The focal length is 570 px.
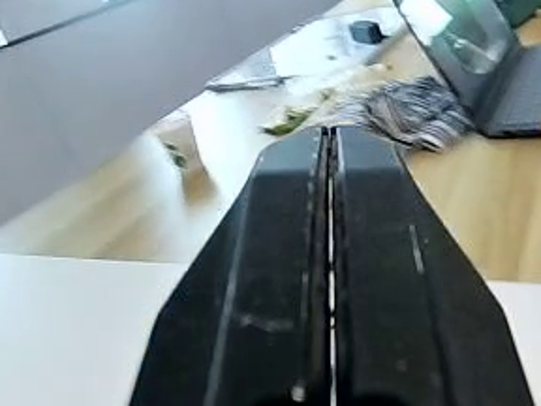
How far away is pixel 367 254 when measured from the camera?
65mm

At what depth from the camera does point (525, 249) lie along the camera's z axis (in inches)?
20.43

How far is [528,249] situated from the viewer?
1.696 ft

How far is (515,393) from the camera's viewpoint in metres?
0.058

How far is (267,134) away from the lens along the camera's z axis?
98.3cm

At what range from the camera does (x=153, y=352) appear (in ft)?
0.212

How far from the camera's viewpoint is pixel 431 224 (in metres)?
0.068

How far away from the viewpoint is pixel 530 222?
0.546 meters
